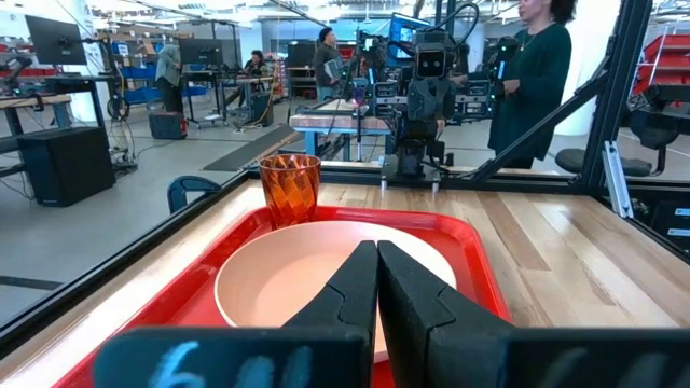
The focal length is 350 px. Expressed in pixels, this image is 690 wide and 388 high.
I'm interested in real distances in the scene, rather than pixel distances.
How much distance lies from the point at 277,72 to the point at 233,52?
698 millimetres

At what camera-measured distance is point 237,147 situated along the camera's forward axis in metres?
4.56

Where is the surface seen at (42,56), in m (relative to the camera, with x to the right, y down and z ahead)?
(-2.911, -1.345, 3.300)

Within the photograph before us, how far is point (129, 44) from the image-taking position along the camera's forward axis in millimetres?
4561

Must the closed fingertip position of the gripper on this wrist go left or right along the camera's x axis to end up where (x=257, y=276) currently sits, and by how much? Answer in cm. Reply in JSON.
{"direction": "left", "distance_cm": 11.5}

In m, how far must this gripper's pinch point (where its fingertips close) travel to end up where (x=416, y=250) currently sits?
0.34

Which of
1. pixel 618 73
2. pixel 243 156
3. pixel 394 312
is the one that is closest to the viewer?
pixel 394 312

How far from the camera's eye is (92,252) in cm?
216.4

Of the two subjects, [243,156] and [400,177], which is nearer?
[400,177]

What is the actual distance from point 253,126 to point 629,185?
204.33 inches

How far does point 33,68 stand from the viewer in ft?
11.35

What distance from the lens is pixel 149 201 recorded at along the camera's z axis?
2.95m

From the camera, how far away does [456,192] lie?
72.2cm

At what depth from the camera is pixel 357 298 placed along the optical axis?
0.07 m

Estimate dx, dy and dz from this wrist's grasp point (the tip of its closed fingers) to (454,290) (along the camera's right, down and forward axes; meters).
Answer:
(0.012, 0.000, -0.037)

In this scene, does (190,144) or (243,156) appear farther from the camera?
(190,144)

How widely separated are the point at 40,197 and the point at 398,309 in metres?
3.78

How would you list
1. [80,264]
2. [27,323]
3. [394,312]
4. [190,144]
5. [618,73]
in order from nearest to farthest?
[394,312], [27,323], [618,73], [80,264], [190,144]

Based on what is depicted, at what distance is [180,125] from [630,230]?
5.16 m

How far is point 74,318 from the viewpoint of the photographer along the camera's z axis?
360mm

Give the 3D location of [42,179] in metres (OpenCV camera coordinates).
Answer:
(-2.469, -0.145, 2.796)

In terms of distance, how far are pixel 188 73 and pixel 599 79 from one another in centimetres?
516.2

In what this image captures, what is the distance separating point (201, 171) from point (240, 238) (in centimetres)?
344.1

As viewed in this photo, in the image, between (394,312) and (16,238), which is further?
(16,238)

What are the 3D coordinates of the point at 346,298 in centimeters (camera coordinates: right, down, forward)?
(0.0, 2.0, 6.8)

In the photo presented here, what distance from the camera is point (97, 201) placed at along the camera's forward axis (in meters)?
2.95

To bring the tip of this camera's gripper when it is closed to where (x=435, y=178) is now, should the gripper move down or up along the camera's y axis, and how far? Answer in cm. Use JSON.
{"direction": "up", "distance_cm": 5.9}
